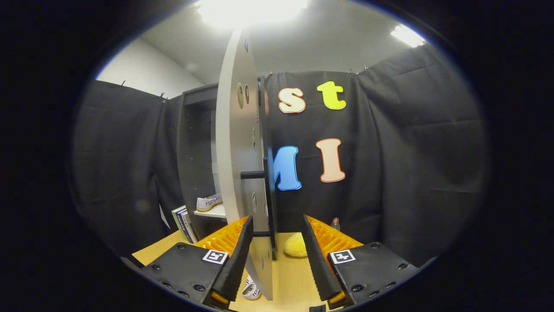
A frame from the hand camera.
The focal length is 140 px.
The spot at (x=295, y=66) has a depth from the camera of 1.093 meters.
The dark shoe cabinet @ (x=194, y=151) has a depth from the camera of 0.516 meters.
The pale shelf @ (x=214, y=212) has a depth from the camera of 0.463 meters.
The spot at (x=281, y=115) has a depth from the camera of 0.947 meters.
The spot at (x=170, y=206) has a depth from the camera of 0.805 meters.
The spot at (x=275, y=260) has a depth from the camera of 0.498 meters.
